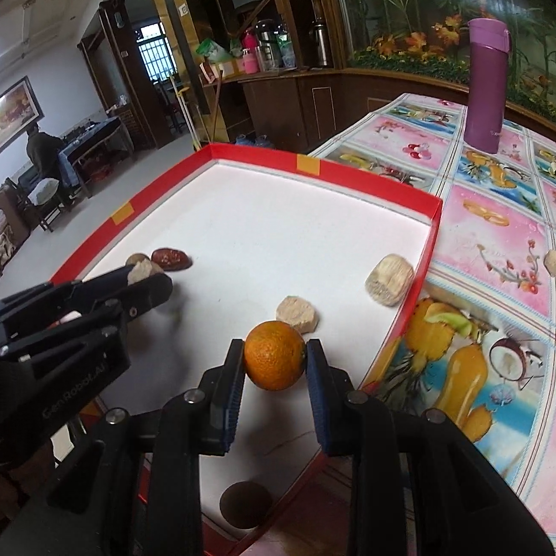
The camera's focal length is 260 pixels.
Given the location of the dark round fruit at x=244, y=502, the move that brings the red-rimmed white tray at x=268, y=226 there in camera terms is 0.8 centimetres left, 13.8 centimetres down and 12.3 centimetres back.
Toward the dark round fruit at x=244, y=502, the orange at x=273, y=348 must move in the image in this vertical direction: down.
toward the red-rimmed white tray at x=268, y=226, the camera-relative depth direction for the orange at x=273, y=348: farther
